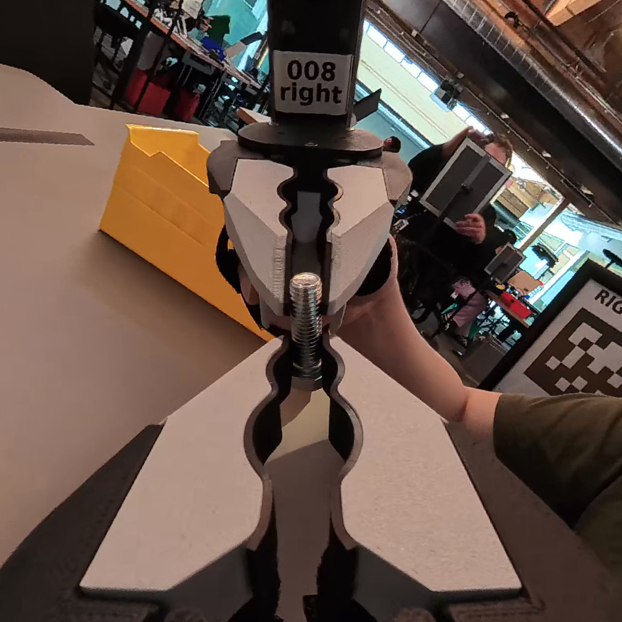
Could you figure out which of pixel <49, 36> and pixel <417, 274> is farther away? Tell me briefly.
Looks like pixel <417, 274>.

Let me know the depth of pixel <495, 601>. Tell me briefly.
Estimated at 6 cm.

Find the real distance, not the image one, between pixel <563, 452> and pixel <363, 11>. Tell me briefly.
It comes to 38 cm.

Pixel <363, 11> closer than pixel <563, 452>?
Yep.

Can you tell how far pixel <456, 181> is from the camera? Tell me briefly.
Its depth is about 198 cm.

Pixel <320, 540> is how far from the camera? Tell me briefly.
Its depth is about 28 cm.

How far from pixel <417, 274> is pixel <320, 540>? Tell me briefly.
It comes to 205 cm.

